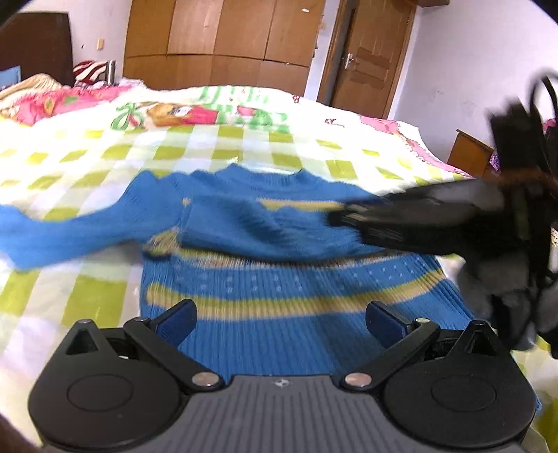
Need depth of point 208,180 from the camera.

34.8 centimeters.

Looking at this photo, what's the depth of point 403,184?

48.7 centimeters.

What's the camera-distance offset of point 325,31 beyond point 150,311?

183.7 centimeters.

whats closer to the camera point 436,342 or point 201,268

Point 436,342.

